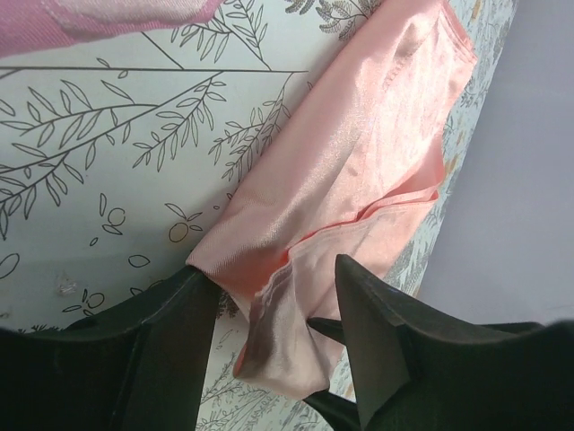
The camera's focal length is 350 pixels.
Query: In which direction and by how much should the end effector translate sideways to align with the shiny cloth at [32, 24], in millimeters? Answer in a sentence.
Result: Centering the tool tip on the shiny cloth at [32, 24] calls for a sideways translation of 45 millimeters to the left.
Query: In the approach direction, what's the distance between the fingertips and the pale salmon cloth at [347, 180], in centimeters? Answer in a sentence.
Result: The approach depth from the fingertips to the pale salmon cloth at [347, 180] is about 7.8 centimeters.
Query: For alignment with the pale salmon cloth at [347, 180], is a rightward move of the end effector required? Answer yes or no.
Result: Yes.
